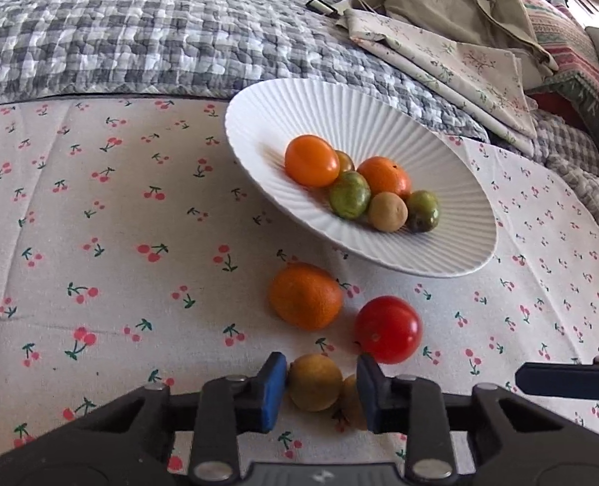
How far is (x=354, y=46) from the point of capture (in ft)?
1.321

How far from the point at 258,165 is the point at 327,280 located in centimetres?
8.3

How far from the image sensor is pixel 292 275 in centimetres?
18.4

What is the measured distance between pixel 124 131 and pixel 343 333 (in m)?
0.225

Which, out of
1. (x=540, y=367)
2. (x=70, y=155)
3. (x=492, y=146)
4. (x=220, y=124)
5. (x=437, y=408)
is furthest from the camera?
(x=492, y=146)

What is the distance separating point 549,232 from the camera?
36.1 cm

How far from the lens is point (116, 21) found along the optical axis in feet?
0.926

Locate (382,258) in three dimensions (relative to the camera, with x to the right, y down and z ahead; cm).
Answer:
(4.3, 0.8, 18.9)

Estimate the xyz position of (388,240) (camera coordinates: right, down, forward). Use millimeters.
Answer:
(57, -2, 235)

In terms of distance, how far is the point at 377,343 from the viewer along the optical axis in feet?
0.604

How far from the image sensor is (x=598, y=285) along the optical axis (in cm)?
32.2

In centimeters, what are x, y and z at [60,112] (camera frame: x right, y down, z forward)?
(-20.6, -11.7, 25.9)

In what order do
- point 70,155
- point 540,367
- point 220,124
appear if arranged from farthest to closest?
point 220,124, point 70,155, point 540,367

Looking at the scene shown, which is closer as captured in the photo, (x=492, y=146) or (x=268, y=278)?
(x=268, y=278)

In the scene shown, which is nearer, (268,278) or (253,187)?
(268,278)

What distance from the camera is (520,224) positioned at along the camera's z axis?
35.3cm

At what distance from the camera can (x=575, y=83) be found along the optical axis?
517mm

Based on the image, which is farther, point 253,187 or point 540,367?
point 253,187

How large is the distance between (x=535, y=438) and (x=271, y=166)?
0.686 feet

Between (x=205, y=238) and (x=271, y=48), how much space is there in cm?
23.2

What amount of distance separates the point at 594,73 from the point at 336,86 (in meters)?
0.603

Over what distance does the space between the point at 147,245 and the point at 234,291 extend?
0.193ft

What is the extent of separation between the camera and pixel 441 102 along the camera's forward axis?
1.369 ft
